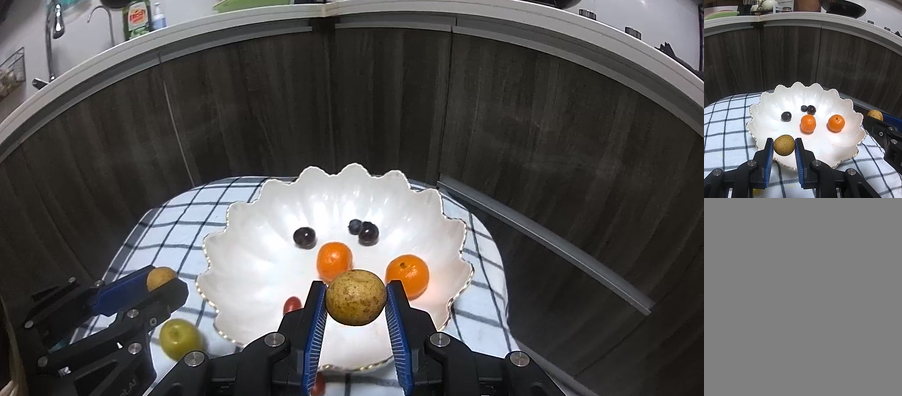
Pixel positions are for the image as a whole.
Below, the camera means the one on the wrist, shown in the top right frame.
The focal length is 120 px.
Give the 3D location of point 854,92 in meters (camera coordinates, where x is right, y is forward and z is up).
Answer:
(0.272, 0.562, 0.037)

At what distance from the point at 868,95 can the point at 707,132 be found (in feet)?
2.251

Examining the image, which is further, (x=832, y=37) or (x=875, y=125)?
(x=832, y=37)

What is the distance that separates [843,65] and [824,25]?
0.700ft

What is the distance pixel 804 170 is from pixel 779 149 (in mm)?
42

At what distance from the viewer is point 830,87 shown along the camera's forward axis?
61.1cm

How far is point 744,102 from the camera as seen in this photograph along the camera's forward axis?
374 millimetres

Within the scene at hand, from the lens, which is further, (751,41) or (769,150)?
(751,41)

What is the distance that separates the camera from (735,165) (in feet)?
0.616

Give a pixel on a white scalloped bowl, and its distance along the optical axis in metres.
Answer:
[823, 97], 0.371 metres

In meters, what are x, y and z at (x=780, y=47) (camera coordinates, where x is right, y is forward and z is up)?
(-0.116, 0.609, 0.296)

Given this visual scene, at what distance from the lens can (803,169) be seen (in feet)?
0.227

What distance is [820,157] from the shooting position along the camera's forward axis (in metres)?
0.234

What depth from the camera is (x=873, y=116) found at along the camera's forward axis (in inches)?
5.28

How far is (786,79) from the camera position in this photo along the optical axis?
0.706m

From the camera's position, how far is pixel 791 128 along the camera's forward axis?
11.79 inches

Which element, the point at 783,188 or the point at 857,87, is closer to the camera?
the point at 783,188

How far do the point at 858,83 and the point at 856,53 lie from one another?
0.147 meters
